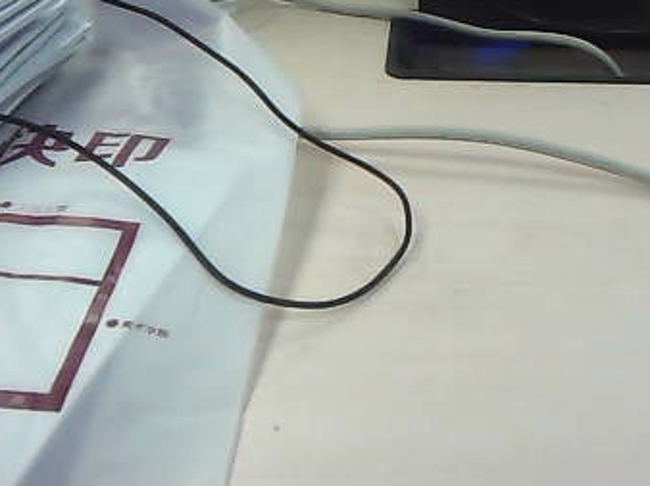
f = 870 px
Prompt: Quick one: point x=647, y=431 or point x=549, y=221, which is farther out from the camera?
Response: point x=549, y=221

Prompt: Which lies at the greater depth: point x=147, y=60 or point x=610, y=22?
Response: point x=610, y=22

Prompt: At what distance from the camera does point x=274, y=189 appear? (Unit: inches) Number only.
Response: 15.2

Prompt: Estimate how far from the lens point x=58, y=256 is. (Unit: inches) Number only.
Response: 13.5

